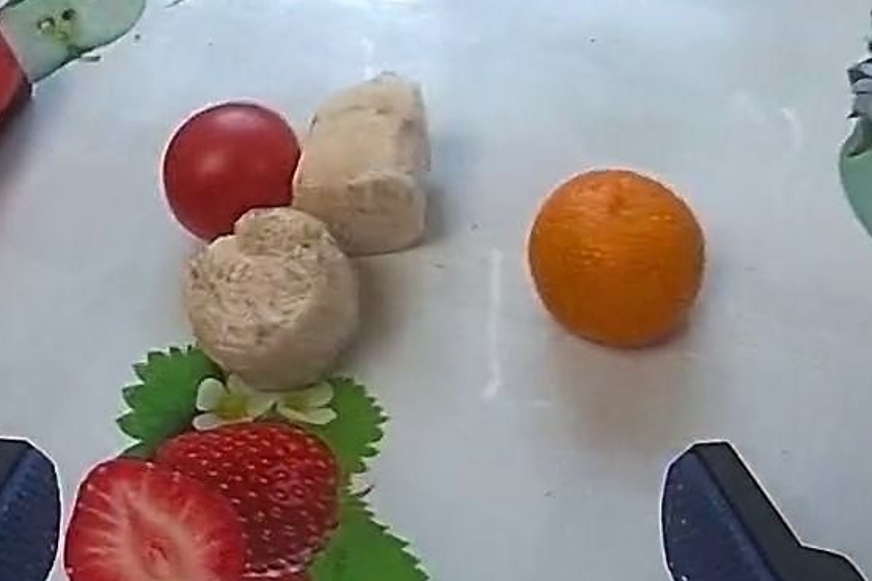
- Confirm or deny: the orange located at (613,239) is wider than 60 millimeters. (Y/N)
- N.
- If I'm looking through this camera, how far away is the red tomato located at (230,160)? In mm, please.
- Approximately 212 millimeters.
- Depth to the orange located at (613,239), please. In mm, please.
- Approximately 178 millimeters.
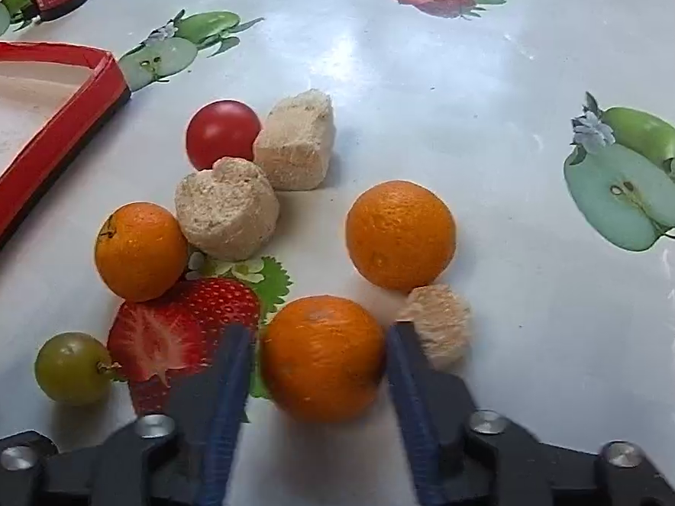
- Confirm or deny: the beige block located at (293,146) is wider than 10 millimeters. (Y/N)
- Y.
- If I'm looking through this camera, how far away is the beige block located at (293,146)? In mm, please.
- Approximately 167 millimeters.
- Depth to the red tomato located at (225,129), please. In mm, please.
- Approximately 180 millimeters.
